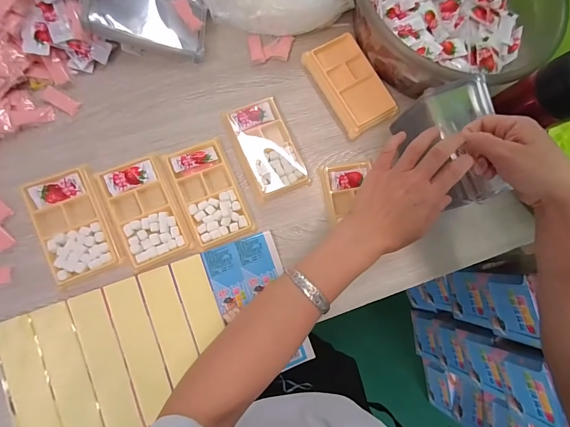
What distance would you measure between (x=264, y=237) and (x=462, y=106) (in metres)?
0.301

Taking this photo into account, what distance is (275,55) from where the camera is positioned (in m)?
0.480

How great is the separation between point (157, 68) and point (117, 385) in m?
0.409

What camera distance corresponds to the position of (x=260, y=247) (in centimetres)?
42.2

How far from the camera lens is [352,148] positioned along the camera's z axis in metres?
0.469

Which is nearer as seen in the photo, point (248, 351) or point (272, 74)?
point (248, 351)

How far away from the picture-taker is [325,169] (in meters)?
0.450

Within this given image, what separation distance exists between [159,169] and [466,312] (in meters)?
0.780

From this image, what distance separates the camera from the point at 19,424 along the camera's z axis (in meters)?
0.364

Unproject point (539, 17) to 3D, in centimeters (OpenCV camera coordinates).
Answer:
(36.2, -27.8, 45.9)

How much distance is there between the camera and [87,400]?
376 millimetres

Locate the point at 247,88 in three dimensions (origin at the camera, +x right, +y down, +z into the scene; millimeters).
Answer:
(-54, -178, 466)

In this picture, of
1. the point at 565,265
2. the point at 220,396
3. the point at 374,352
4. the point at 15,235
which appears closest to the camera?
the point at 220,396

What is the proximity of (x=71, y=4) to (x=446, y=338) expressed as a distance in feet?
3.544

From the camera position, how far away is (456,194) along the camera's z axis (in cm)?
38.3

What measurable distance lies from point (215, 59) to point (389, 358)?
3.617 feet

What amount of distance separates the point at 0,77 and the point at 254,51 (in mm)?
319

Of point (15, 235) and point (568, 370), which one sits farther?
point (15, 235)

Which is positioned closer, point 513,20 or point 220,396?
point 220,396

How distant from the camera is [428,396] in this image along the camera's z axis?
105.9 centimetres

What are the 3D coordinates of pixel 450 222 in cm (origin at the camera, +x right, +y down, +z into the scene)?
(23.3, 1.2, 45.3)

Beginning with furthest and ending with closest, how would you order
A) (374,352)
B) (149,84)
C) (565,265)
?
(374,352)
(149,84)
(565,265)

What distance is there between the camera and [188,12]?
449 mm
